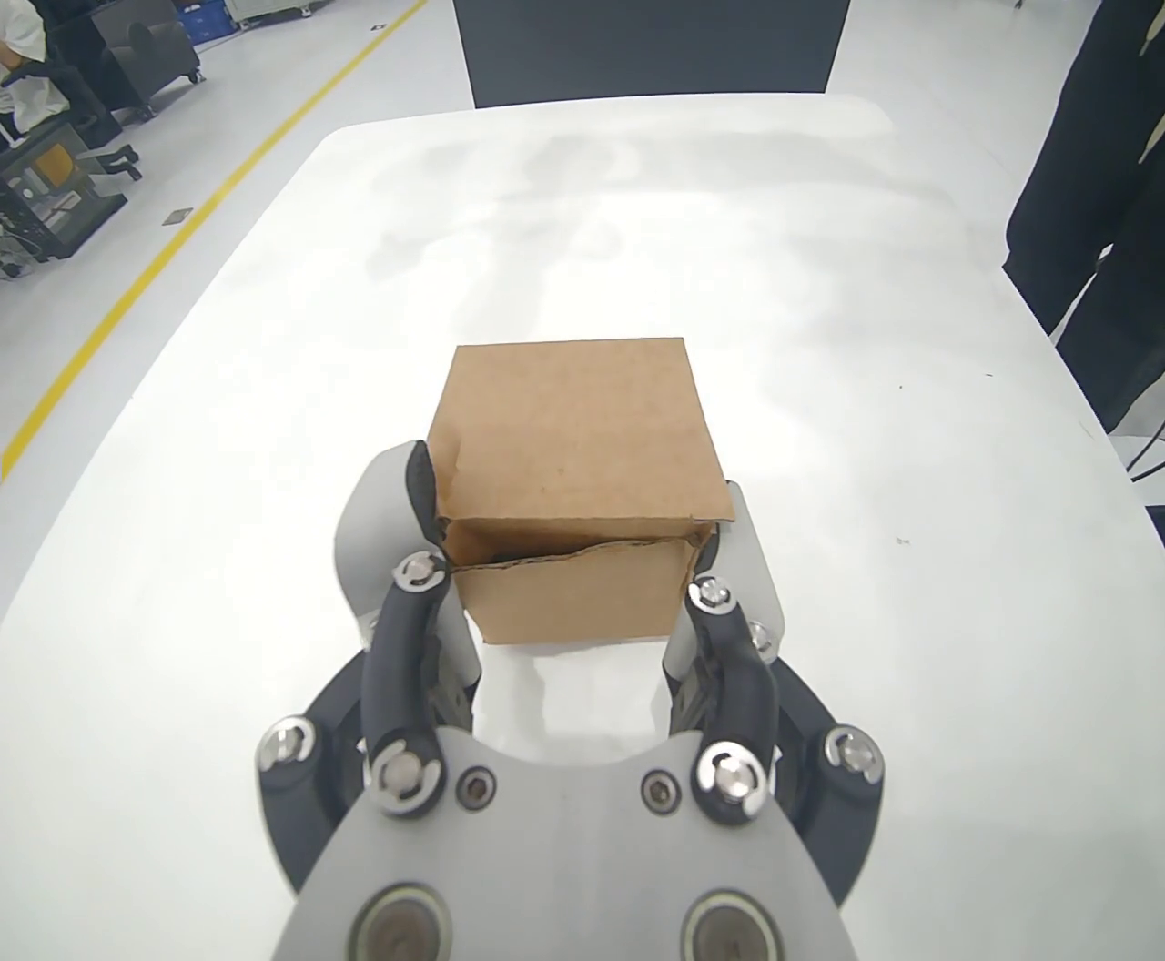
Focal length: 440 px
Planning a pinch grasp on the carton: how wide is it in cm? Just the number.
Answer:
7.3
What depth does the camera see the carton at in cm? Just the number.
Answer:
12.4
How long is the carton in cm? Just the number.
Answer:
10.6
